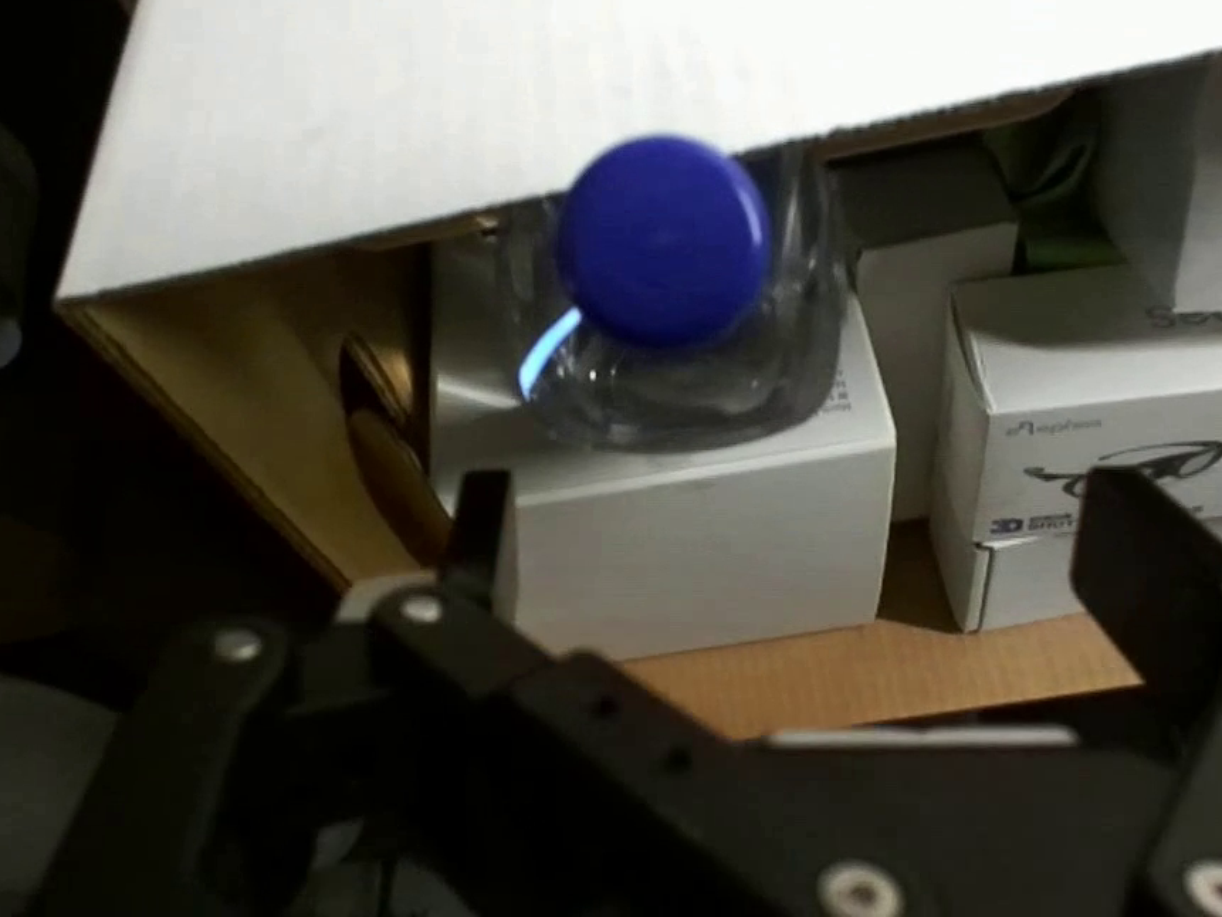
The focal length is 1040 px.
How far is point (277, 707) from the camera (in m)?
0.101
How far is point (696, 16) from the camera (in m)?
0.179
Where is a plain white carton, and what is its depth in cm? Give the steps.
Location: (693, 550)
Opposite edges: (431, 440), (891, 479)
Apparent size = sqrt((891 - 431)^2 + (479 - 440)^2) = 462 px
True size ≈ 14.6 cm
Distance = focal length * true size / apparent size = 1040 * 14.6 / 462 = 32.9 cm
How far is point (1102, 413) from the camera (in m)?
0.306
